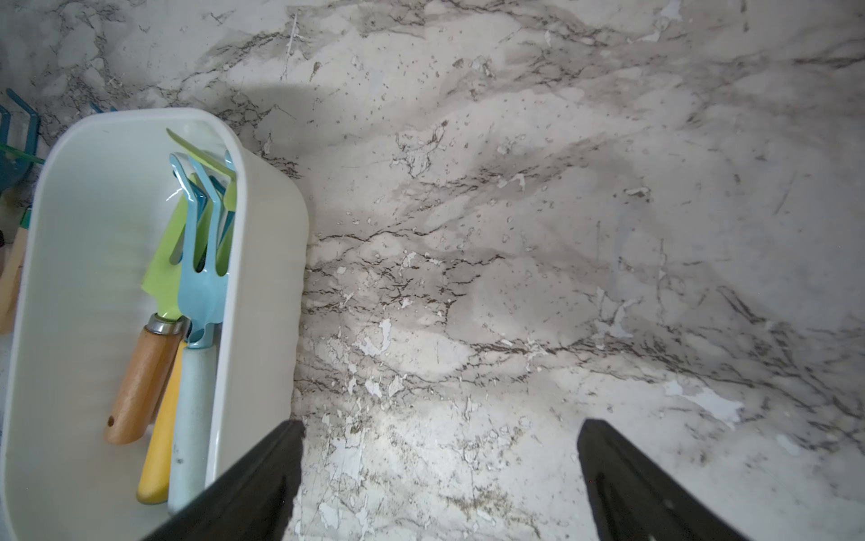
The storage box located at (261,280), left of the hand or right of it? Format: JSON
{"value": "left"}
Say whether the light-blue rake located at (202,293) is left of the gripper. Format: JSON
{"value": true}
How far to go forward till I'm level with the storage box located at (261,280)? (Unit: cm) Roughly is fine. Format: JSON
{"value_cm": 7}
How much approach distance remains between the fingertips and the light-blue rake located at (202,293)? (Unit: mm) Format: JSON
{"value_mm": 109}
